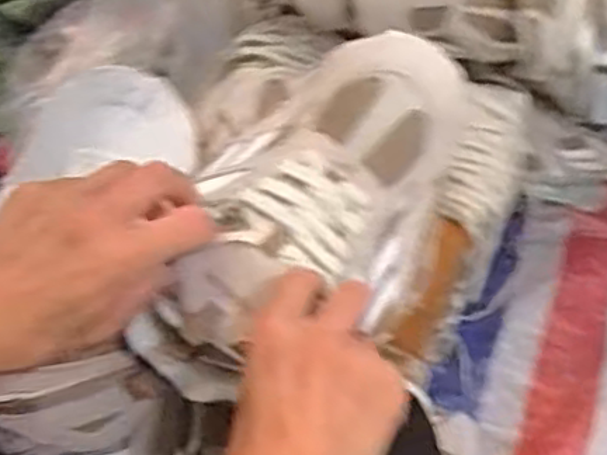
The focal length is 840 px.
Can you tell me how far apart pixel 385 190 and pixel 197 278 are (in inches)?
4.54

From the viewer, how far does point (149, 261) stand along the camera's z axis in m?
0.396

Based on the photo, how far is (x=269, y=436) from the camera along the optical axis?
35.8 centimetres

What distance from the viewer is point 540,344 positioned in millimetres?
969

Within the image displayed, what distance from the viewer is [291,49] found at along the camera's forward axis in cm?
70.3

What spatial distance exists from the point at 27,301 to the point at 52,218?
0.041 m

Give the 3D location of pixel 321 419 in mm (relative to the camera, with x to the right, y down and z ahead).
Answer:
(7, 81, 356)

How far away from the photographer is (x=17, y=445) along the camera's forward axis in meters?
0.497

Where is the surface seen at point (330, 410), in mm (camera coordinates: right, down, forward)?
(12, 78, 357)

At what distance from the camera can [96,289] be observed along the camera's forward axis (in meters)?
0.380

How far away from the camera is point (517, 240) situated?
1021 millimetres

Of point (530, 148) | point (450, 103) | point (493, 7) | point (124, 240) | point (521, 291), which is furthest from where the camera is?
point (521, 291)

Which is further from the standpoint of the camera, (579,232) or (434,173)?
(579,232)

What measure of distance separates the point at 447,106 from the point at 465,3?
22.7cm

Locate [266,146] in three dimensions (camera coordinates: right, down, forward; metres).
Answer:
(-0.022, -0.047, 0.492)

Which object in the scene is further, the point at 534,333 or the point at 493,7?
the point at 534,333

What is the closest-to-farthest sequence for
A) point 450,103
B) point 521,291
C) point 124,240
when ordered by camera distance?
1. point 124,240
2. point 450,103
3. point 521,291

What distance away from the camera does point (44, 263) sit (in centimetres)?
37.5

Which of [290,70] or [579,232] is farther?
[579,232]

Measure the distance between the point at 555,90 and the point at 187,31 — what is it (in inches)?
16.50

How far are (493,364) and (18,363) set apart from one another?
0.671 metres

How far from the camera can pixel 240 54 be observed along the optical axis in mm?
723

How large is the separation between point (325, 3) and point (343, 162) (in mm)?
284
